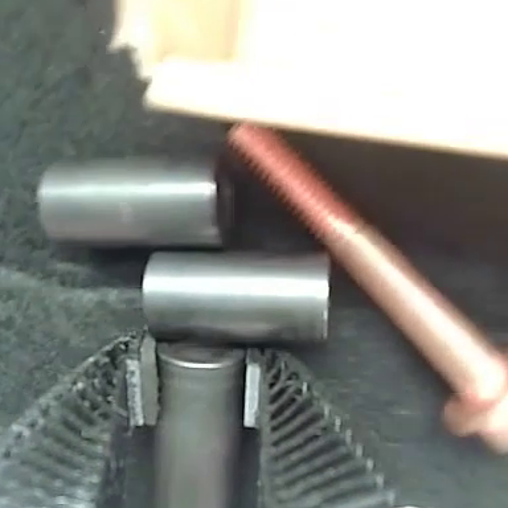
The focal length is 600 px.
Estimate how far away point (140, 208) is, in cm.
11.5
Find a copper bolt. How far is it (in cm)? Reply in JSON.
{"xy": [371, 281], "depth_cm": 12.0}
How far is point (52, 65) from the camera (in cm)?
12.9
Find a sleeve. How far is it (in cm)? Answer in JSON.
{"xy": [192, 466], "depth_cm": 12.1}
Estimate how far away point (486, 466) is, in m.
0.13
